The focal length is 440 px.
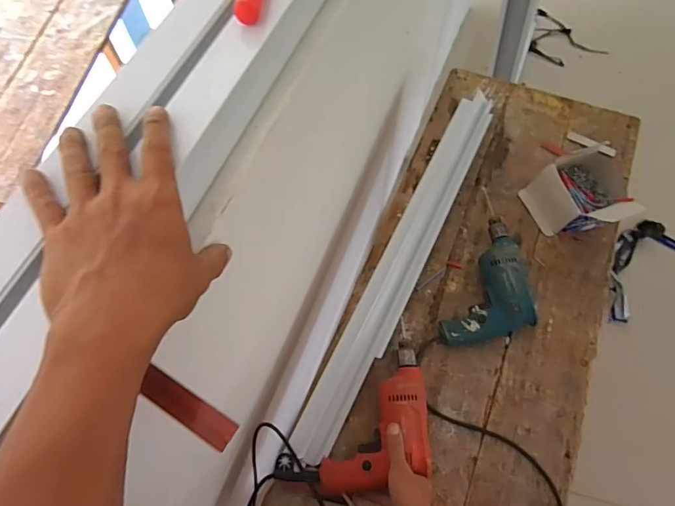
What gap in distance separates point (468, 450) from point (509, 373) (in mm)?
150

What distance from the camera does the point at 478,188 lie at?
0.927 metres

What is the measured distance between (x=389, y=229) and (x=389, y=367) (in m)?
0.276

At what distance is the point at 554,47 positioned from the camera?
6.757 feet

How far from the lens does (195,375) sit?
0.566m

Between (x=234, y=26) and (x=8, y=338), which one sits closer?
(x=8, y=338)

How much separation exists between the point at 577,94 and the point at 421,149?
58.70 inches

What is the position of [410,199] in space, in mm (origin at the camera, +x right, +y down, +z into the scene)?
(149, -110, 905)

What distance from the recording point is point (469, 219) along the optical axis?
35.22 inches

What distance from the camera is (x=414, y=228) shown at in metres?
0.862

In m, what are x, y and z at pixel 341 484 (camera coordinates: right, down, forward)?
(0.005, 0.350, 0.660)

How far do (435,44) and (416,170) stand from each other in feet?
2.705

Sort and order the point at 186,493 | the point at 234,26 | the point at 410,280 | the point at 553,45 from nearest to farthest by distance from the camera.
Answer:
the point at 234,26 < the point at 186,493 < the point at 410,280 < the point at 553,45

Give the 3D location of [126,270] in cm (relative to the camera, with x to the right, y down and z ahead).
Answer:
(-11.6, 1.0, 23.6)

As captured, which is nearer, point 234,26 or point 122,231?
point 122,231

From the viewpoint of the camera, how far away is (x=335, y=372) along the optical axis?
2.450ft

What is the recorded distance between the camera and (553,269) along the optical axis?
85.0cm

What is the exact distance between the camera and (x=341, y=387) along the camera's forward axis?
73.9 cm

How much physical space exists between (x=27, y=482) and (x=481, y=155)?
37.20 inches

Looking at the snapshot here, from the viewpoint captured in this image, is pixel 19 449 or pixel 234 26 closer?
pixel 19 449

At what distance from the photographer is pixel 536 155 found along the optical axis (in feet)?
3.158

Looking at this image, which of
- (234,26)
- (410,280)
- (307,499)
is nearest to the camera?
(234,26)

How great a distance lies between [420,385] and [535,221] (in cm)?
42.9
